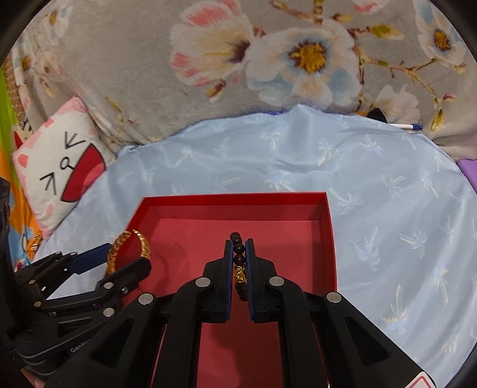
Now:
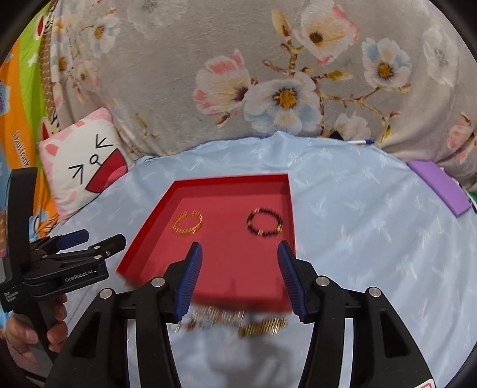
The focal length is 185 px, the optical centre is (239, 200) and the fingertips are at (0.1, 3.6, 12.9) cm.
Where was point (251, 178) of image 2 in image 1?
[268, 197]
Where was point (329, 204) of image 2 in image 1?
[382, 240]
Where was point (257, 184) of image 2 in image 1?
[279, 207]
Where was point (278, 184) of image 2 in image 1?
[311, 207]
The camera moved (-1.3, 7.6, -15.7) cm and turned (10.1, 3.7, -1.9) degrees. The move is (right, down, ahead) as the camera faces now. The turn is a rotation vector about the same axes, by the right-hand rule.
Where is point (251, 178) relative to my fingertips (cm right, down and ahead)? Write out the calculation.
Match in image 1: (268, 197)
Lens distortion: small
With the camera's turn undone = (268, 197) rotated by (-10.1, -3.7, 1.9) degrees = (256, 231)
Shift in y = 231 - 178 = 53 px
Pixels from centre = 231 - 200 = 31 px
Depth = (focal length · move down - pixels from centre · move ahead) / shift = (185 · 7.6 - 31 · (-15.7)) / 53 = (1406 - (-486.7)) / 53 = 1892.7 / 53 = 35.7 cm
Right of the camera ≈ 2.2 cm
Down from the camera ≈ -4.4 cm
Offset = (right, down, depth) - fingertips = (2.2, -4.4, 35.7) - (0.1, 3.6, 12.9) = (2.1, -8.0, 22.8) cm
Between the fingers? no
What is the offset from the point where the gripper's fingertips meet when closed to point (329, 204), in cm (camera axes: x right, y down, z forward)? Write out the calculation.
Match in image 1: (382, 240)
Lens distortion: too large to triangulate
Depth by eye ≈ 32.5 cm
Right of the camera ≈ 17.2 cm
Down from the camera ≈ 0.7 cm
Offset = (right, down, depth) - fingertips = (17.2, 0.7, 32.5) - (0.1, 3.6, 12.9) = (17.1, -2.9, 19.6) cm
Between the fingers? no
